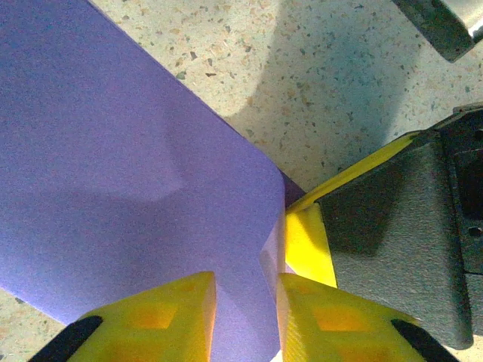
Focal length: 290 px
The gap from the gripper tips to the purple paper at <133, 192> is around 55 millimeters.
